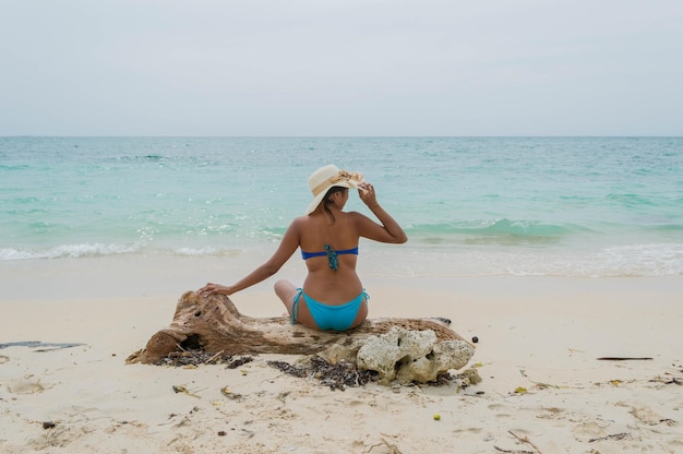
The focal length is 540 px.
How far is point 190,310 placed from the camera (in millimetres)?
4426

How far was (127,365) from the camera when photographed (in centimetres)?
409

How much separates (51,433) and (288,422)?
1.29m

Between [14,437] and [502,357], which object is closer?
[14,437]

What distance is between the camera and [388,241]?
428cm

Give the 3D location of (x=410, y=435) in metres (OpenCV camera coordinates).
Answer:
(0.38, 1.15, 2.95)

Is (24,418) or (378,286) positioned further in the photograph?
(378,286)

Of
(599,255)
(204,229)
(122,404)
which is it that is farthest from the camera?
(204,229)

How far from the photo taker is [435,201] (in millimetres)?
16078

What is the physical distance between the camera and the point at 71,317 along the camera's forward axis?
18.4 feet

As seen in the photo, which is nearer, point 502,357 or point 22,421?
point 22,421

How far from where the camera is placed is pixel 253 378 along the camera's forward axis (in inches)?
147

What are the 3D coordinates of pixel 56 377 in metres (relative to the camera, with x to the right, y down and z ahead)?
(-2.03, 1.07, 3.82)

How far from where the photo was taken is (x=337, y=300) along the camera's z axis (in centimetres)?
423

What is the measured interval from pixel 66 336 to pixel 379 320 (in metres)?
2.88

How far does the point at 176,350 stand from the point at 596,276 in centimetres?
604

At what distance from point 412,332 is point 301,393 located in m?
0.92

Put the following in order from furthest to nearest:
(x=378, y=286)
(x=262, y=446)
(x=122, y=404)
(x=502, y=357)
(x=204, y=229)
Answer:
(x=204, y=229), (x=378, y=286), (x=502, y=357), (x=122, y=404), (x=262, y=446)

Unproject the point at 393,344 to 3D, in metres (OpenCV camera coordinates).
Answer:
(0.36, 0.82, 3.76)

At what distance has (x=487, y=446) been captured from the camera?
2.84 meters

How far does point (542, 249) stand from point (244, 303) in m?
5.93

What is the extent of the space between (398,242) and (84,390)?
2.51 meters

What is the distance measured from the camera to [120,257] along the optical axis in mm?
8883
